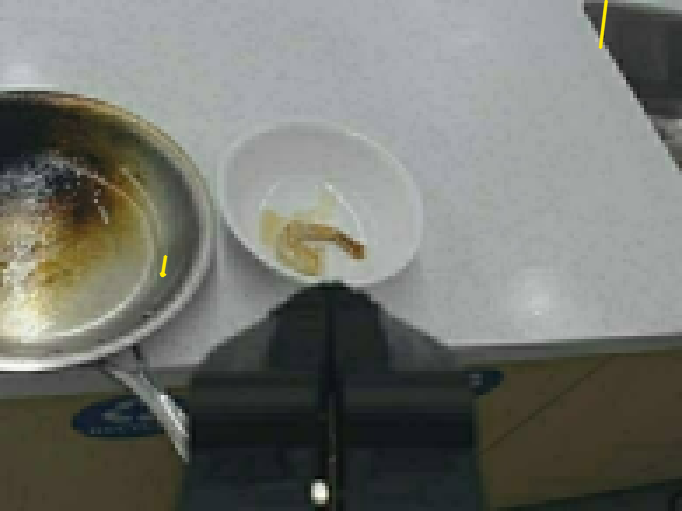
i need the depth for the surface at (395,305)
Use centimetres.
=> I'd say 54.0 cm.
